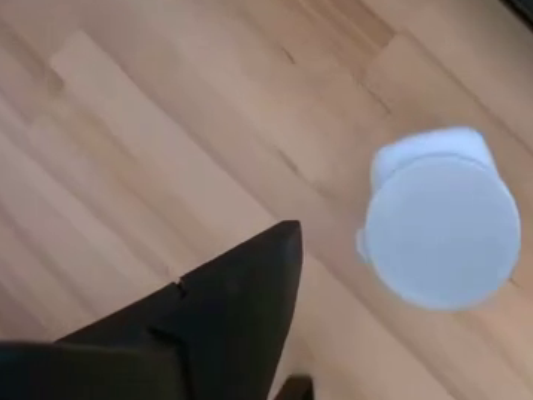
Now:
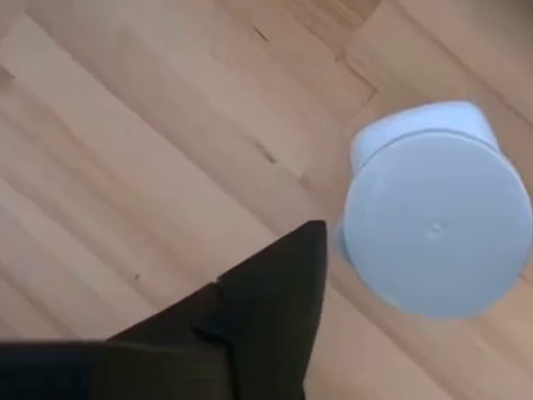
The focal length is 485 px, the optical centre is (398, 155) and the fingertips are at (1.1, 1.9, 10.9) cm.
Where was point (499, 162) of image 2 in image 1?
[495, 184]
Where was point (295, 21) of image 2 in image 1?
[321, 46]
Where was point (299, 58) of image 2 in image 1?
[323, 79]
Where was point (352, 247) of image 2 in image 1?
[373, 251]
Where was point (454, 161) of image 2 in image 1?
[459, 182]
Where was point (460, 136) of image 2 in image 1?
[466, 160]
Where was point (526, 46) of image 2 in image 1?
[524, 78]
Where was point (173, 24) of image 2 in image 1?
[212, 44]
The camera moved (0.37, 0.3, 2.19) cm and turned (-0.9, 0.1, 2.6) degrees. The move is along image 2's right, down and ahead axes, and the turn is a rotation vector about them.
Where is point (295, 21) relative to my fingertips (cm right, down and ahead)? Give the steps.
In image 1: (321, 46)
Lens distortion: small
Without the rotation = (321, 46) rotated by (0.9, -0.1, -2.6) degrees = (315, 42)
Shift in y = 42 - 21 = 21 px
Pixels from centre = 42 - 155 = -113 px
Depth = (focal length * move down - pixels from centre * move ahead) / shift = (485 * 0.3 - (-113) * 2.19) / 21 = (145.5 - (-247.47)) / 21 = 392.97 / 21 = 18.7 cm
Right of the camera = (x - centre x) * depth / focal length = (295 - 398) * 18.7 / 485 = -4.0 cm
Down from the camera = (y - centre y) * depth / focal length = (21 - 155) * 18.7 / 485 = -5.2 cm
From the fingertips = (right, down, depth) - fingertips = (-4.0, -5.2, 18.7) - (1.1, 1.9, 10.9) = (-5.1, -7.1, 7.8) cm
If I closed now, would that point be between the fingertips? no
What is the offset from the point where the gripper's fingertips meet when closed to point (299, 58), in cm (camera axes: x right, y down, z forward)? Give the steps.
In image 1: (323, 79)
Lens distortion: small
Without the rotation = (323, 79) rotated by (0.9, -0.1, -2.6) degrees = (318, 75)
Shift in x = 318 - 299 = 19 px
Pixels from centre = 318 - 398 = -80 px
Depth = (focal length * move right - pixels from centre * move ahead) / shift = (485 * 0.37 - (-80) * 2.19) / 19 = (179.45 - (-175.2)) / 19 = 354.65 / 19 = 18.7 cm
Right of the camera = (x - centre x) * depth / focal length = (299 - 398) * 18.7 / 485 = -3.8 cm
Down from the camera = (y - centre y) * depth / focal length = (58 - 155) * 18.7 / 485 = -3.7 cm
From the fingertips = (right, down, depth) - fingertips = (-3.8, -3.7, 18.7) - (1.1, 1.9, 10.9) = (-4.9, -5.6, 7.8) cm
If I closed now, would that point be between the fingertips? no
